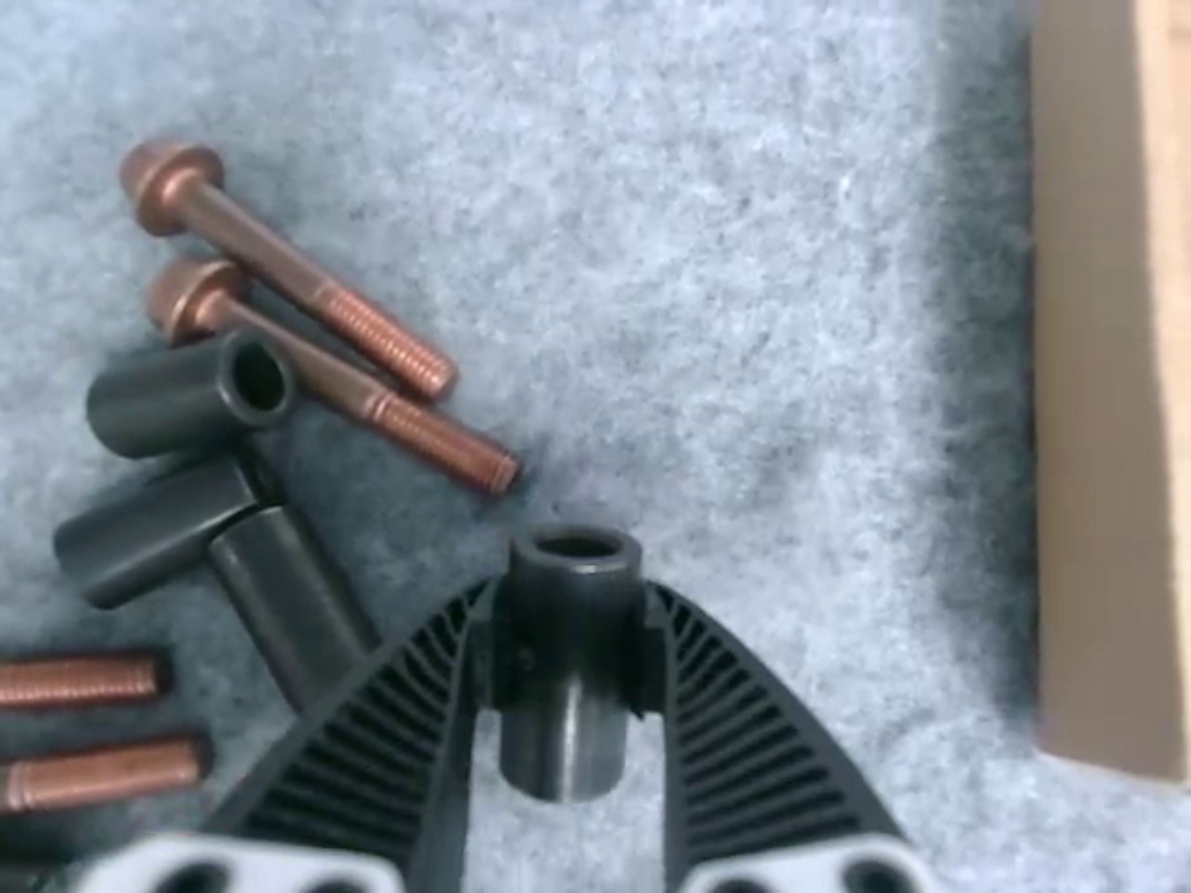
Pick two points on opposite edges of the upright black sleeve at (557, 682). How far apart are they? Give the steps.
Actual span: about 3.9 cm
Opposite edges: (543, 799), (577, 526)
Span in the image = sqrt((577 - 543)^2 + (799 - 526)^2) = 275 px
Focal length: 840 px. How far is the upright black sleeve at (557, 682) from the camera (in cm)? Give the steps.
Depth = focal length * actual span / span in the image = 840 * 3.9 / 275 = 11.9 cm
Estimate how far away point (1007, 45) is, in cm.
17.8
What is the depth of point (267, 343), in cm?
14.5
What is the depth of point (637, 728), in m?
0.14
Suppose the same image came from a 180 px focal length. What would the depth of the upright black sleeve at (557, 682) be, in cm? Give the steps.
Depth = focal length * actual span / span in the image = 180 * 3.9 / 275 = 2.6 cm
